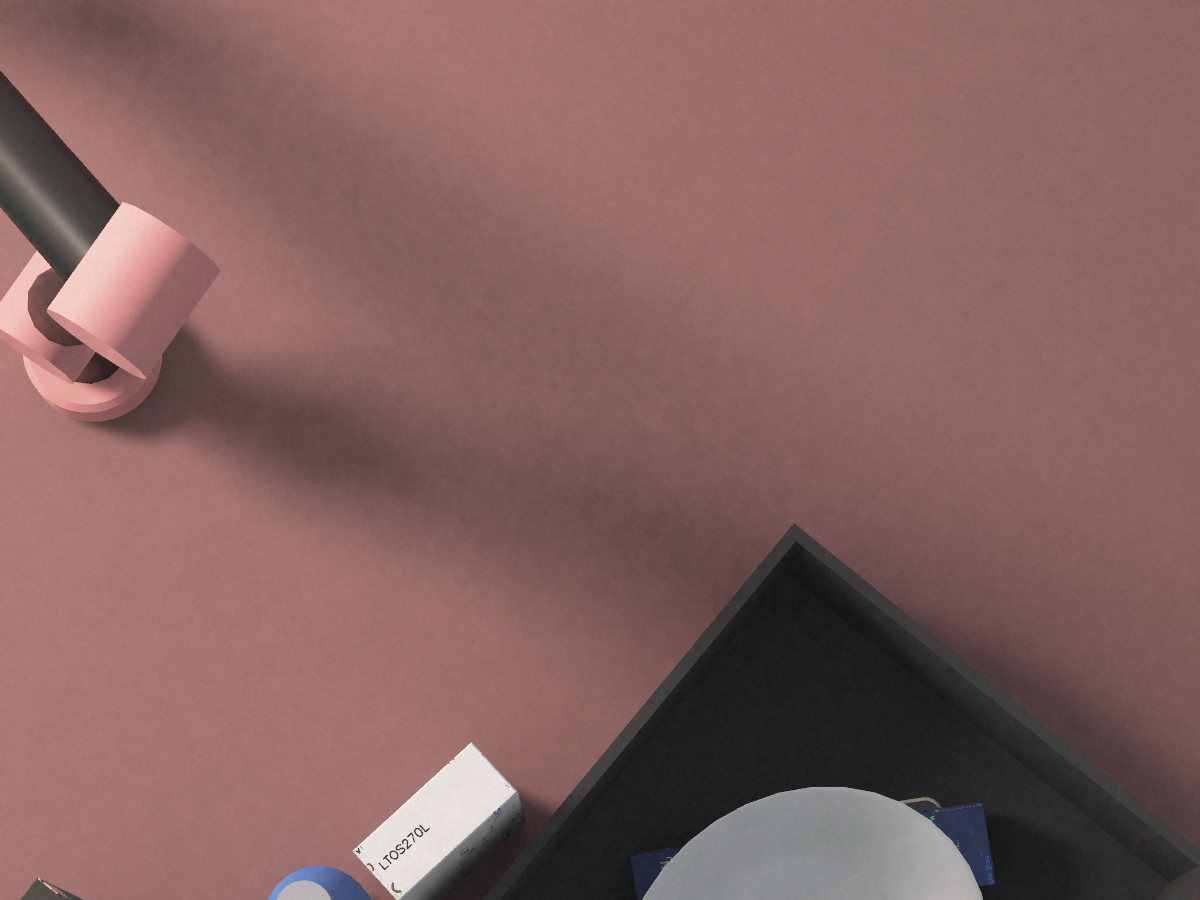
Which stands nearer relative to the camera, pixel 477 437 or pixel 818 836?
pixel 818 836

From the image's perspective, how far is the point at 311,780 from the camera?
7.143 feet

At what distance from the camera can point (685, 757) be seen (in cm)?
217.5

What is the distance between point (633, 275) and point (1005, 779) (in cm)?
37.4

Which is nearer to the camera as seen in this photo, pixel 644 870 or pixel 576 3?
pixel 644 870

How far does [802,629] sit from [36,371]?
1.564ft

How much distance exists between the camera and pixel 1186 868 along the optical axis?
2.078 metres

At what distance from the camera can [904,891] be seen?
206.7 cm

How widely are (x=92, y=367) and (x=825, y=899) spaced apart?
1.713ft

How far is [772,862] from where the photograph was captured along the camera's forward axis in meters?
2.044

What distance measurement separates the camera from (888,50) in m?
2.260

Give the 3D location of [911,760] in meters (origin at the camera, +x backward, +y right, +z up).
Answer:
(-2.174, 0.182, -0.182)

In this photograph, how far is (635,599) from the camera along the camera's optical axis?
219.6 centimetres

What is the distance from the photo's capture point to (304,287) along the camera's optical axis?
223.4cm

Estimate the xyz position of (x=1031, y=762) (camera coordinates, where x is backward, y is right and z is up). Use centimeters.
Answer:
(-214.6, 24.9, -18.1)

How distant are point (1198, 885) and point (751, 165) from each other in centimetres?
51.7
